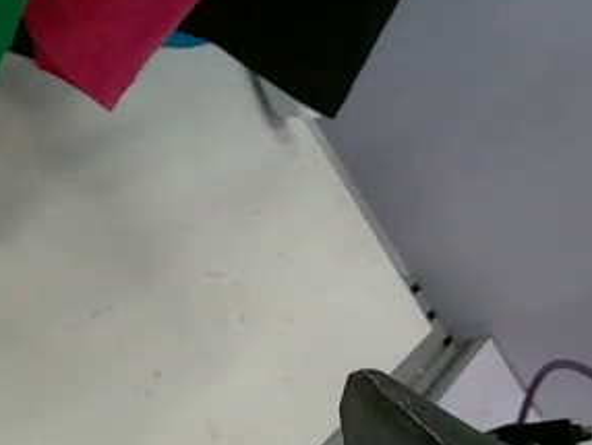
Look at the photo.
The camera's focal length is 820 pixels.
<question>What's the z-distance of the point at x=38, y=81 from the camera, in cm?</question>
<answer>52.4 cm</answer>
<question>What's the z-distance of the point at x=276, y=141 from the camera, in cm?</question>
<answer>71.4 cm</answer>
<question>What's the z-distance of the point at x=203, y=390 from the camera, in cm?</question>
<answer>51.2 cm</answer>
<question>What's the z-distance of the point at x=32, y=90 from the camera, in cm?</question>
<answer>51.8 cm</answer>
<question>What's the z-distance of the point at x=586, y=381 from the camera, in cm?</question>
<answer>80.4 cm</answer>
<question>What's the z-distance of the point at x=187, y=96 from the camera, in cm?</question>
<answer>64.5 cm</answer>
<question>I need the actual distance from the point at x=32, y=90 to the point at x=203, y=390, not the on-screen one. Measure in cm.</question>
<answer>22.4 cm</answer>
